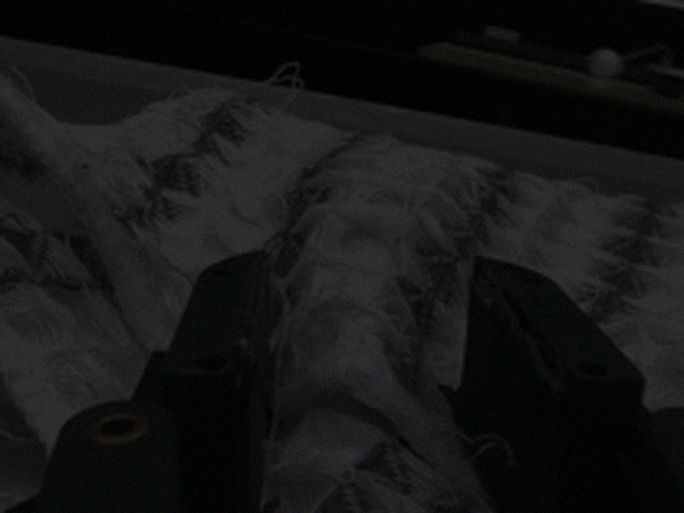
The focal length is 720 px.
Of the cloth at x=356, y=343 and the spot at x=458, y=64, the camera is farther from the spot at x=458, y=64.
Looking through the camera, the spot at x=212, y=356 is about 7.8 cm away.
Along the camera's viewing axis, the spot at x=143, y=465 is 6.3 cm out.
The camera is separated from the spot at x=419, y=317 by 12.7 cm.
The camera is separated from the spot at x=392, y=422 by 9.6 cm.
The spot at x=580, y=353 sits 8.0 cm from the camera.
